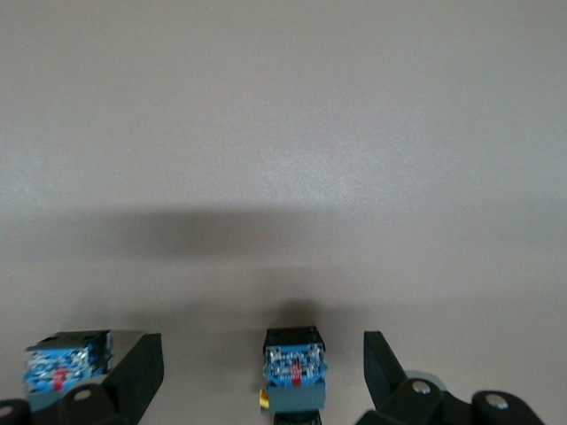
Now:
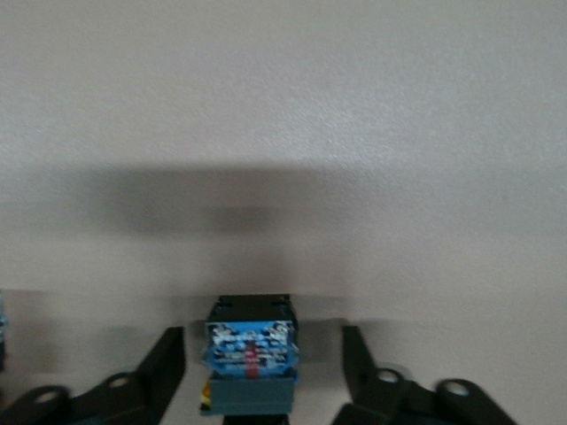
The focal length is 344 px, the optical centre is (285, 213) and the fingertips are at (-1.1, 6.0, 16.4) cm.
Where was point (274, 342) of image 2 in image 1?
[311, 358]
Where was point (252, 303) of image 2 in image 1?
[293, 332]
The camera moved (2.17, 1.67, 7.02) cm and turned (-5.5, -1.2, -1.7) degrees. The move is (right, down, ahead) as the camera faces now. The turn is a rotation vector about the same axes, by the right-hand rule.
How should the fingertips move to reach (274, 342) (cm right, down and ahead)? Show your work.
Match in image 1: (311, 358)
Lens distortion: small
Without the rotation = (311, 358) rotated by (5.5, 1.2, 1.7) degrees = (314, 321)
Disparity in x = 314 - 274 = 40 px
Pixels from centre = 314 - 285 = 29 px
Depth = (focal length · move right - pixels from centre · move ahead) / disparity = (344 · 2.17 - 29 · 7.02) / 40 = (746.48 - 203.58) / 40 = 542.9 / 40 = 13.6 cm
Right of the camera = (x - centre x) · depth / focal length = (274 - 285) · 13.6 / 344 = -0.4 cm
Down from the camera = (y - centre y) · depth / focal length = (342 - 213) · 13.6 / 344 = 5.1 cm
Offset = (right, down, depth) - fingertips = (-0.4, 5.1, 13.6) - (-1.1, 6.0, 16.4) = (0.7, -0.9, -2.8) cm
Between the fingers? maybe
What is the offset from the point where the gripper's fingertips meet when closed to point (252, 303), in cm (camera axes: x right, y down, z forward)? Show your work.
Match in image 1: (293, 332)
Lens distortion: small
Without the rotation = (293, 332) rotated by (5.5, 1.2, 1.7) degrees = (297, 296)
Disparity in x = 297 - 252 = 45 px
Pixels from centre = 297 - 285 = 12 px
Depth = (focal length · move right - pixels from centre · move ahead) / disparity = (344 · 2.17 - 12 · 7.02) / 45 = (746.48 - 84.24) / 45 = 662.24 / 45 = 14.7 cm
Right of the camera = (x - centre x) · depth / focal length = (252 - 285) · 14.7 / 344 = -1.4 cm
Down from the camera = (y - centre y) · depth / focal length = (303 - 213) · 14.7 / 344 = 3.8 cm
Offset = (right, down, depth) - fingertips = (-1.4, 3.8, 14.7) - (-1.1, 6.0, 16.4) = (-0.3, -2.2, -1.7) cm
Between the fingers? no
